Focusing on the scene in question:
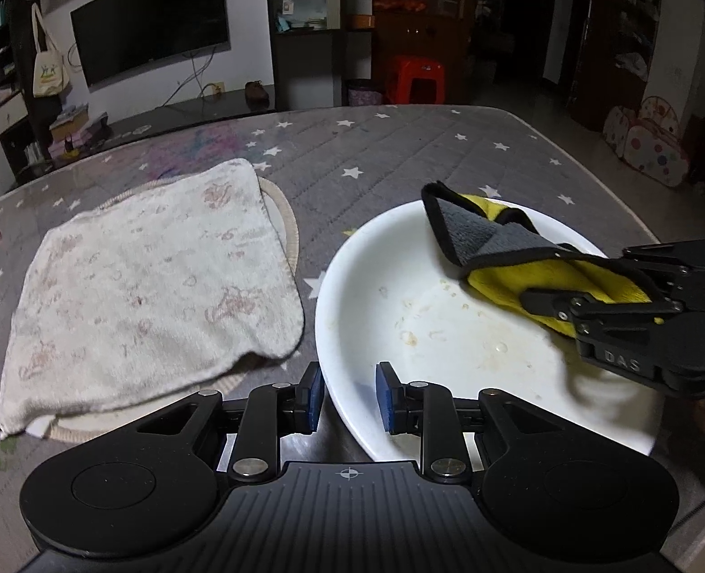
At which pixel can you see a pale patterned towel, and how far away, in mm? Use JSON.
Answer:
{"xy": [148, 281], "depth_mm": 245}

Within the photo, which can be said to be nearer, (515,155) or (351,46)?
(515,155)

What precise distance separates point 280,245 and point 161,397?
5.98 inches

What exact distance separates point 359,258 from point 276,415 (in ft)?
0.439

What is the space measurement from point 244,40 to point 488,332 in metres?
2.276

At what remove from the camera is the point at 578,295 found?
165mm

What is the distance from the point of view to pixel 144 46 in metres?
1.420

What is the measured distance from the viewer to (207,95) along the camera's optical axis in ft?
6.095

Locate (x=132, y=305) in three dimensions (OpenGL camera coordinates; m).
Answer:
(-0.176, -0.015, -0.227)

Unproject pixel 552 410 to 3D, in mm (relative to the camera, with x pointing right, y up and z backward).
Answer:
(123, -76, -170)

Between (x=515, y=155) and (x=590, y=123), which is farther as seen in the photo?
(x=590, y=123)

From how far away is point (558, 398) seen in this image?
17.5cm

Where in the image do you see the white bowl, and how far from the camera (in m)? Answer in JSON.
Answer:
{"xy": [441, 318], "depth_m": 0.216}

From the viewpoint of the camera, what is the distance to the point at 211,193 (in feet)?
1.083

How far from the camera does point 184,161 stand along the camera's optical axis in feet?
1.270

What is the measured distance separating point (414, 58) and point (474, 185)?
1.904 m

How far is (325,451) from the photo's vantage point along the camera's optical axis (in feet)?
0.533

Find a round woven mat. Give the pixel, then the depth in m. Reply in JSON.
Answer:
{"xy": [286, 214], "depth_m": 0.301}

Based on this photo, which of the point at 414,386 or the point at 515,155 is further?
the point at 515,155

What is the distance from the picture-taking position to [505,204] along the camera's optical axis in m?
0.242
